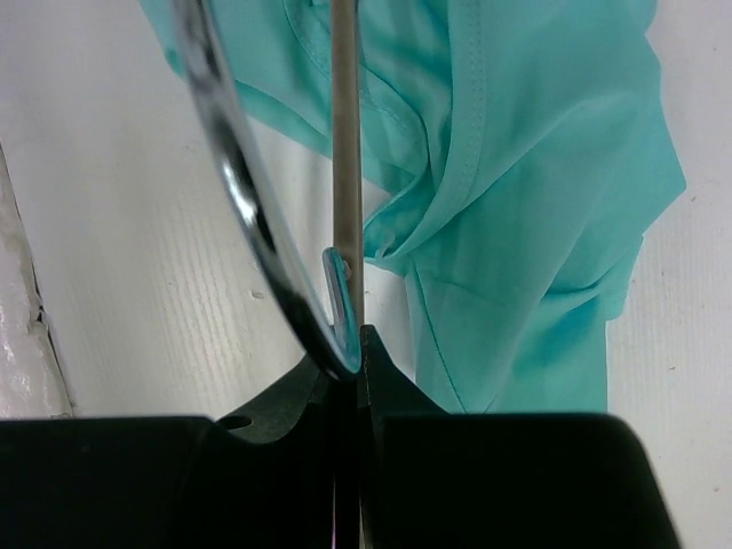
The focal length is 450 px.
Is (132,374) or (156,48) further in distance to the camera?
(132,374)

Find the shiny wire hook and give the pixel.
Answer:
(235, 172)

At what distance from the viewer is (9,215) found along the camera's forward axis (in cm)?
23.4

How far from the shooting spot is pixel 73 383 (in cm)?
24.9

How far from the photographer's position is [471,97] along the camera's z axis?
19.1 cm

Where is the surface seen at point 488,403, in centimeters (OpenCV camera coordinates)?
(6.9, 7.1, 25.7)

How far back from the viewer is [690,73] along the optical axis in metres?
0.245

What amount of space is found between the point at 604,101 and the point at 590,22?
0.035 m

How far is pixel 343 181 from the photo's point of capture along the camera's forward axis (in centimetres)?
12.9

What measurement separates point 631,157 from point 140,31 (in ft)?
0.840

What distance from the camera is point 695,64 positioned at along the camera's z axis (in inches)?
9.62

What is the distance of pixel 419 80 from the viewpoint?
196 millimetres

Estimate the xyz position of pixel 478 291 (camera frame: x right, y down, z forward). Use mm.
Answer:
(59, 7, 243)

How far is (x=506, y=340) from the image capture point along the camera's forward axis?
0.245 metres

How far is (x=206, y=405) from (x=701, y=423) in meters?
0.297

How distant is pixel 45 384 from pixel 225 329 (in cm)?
10.3

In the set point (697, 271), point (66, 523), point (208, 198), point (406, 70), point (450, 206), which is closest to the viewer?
point (66, 523)

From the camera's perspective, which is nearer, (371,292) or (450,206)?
(450,206)
